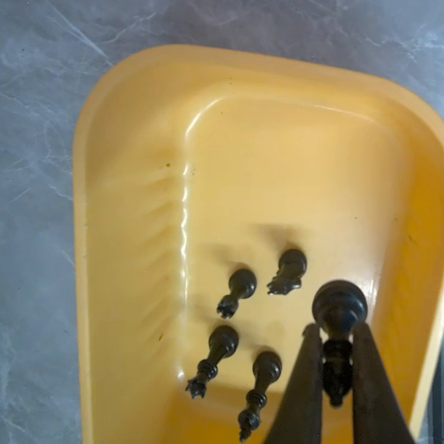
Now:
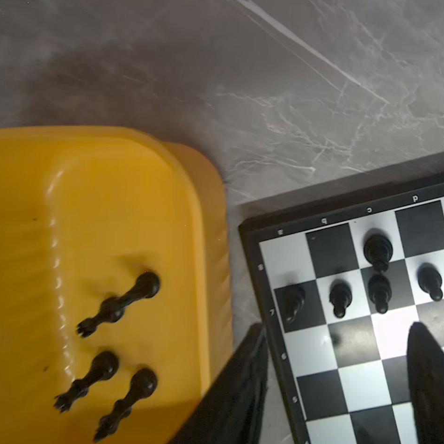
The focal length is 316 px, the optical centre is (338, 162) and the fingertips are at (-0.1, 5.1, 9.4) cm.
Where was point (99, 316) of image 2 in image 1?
[235, 292]
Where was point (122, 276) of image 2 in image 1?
[261, 247]
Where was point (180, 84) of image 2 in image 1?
[378, 22]
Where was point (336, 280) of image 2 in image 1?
out of view
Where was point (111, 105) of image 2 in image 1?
[278, 31]
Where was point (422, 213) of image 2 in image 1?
out of view
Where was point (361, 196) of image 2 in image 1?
out of view
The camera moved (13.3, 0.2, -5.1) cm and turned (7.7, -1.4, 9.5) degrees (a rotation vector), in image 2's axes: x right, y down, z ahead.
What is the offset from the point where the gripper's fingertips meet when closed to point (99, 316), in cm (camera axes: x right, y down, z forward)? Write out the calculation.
In image 1: (235, 292)
Lens distortion: small
Without the rotation = (235, 292) rotated by (-7.7, 1.4, -9.5) degrees = (264, 360)
Disparity in x = 264 - 99 = 165 px
Pixels from centre = 264 - 338 = -74 px
Depth = (focal length · move right - pixels from centre · move ahead) / disparity = (316 · 13.3 - (-74) · (-5.1)) / 165 = (4202.8 - 377.4) / 165 = 3825.4 / 165 = 23.2 cm
Right of the camera ≈ -17.6 cm
Down from the camera ≈ 10.7 cm
Offset = (right, down, depth) - fingertips = (-17.6, 10.7, 23.2) - (-0.1, 5.1, 9.4) = (-17.5, 5.6, 13.8) cm
Between the fingers? no
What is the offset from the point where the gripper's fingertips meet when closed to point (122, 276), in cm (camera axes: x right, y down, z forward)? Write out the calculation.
In image 1: (261, 247)
Lens distortion: small
Without the rotation = (261, 247) rotated by (-7.7, 1.4, -9.5) degrees = (285, 305)
Disparity in x = 285 - 122 = 163 px
Pixels from centre = 285 - 338 = -53 px
Depth = (focal length · move right - pixels from centre · move ahead) / disparity = (316 · 13.3 - (-53) · (-5.1)) / 163 = (4202.8 - 270.3) / 163 = 3932.5 / 163 = 24.1 cm
Right of the camera ≈ -16.5 cm
Down from the camera ≈ 8.2 cm
Offset = (right, down, depth) - fingertips = (-16.5, 8.2, 24.1) - (-0.1, 5.1, 9.4) = (-16.4, 3.1, 14.7) cm
Between the fingers? no
